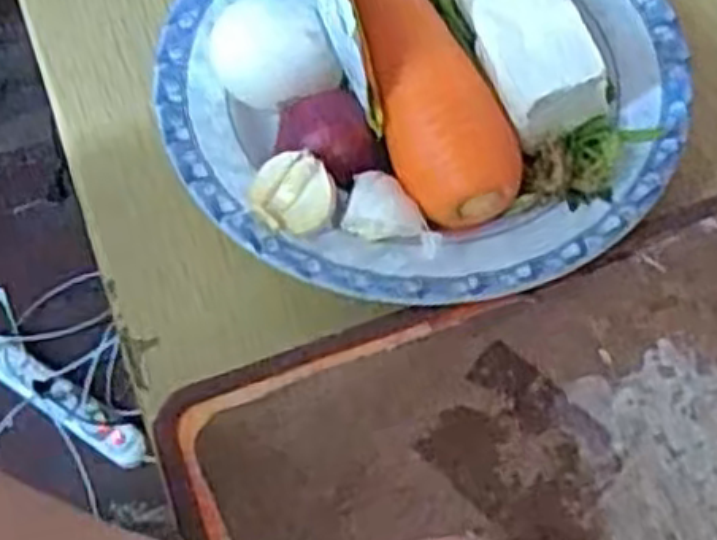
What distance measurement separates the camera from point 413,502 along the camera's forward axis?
0.363 metres

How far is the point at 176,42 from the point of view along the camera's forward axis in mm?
441

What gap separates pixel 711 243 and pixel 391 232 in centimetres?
12.3

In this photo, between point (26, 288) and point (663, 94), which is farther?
point (26, 288)

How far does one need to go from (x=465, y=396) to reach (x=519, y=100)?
11.2 cm

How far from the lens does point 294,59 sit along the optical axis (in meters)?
0.425

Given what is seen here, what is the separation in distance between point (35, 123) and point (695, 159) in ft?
4.726

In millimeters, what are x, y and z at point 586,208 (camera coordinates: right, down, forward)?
(88, -25, 407)

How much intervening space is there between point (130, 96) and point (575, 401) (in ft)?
0.797

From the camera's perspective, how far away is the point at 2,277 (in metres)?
1.628

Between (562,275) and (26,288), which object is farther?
(26,288)

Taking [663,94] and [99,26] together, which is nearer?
[663,94]

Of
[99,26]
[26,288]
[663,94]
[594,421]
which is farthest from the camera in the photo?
[26,288]

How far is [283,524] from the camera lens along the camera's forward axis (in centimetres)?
35.8

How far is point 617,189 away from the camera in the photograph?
407 millimetres

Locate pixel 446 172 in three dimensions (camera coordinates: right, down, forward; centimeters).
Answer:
(3.3, -3.8, 39.4)

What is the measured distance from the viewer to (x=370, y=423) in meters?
0.375

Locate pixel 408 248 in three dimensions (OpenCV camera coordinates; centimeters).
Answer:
(1.9, -0.9, 39.9)

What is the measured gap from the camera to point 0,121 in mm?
1668

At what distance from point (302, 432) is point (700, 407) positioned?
0.463 feet

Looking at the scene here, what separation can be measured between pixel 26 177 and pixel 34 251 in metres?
0.124

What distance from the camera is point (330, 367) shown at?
1.252 ft

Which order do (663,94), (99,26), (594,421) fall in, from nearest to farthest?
(594,421)
(663,94)
(99,26)
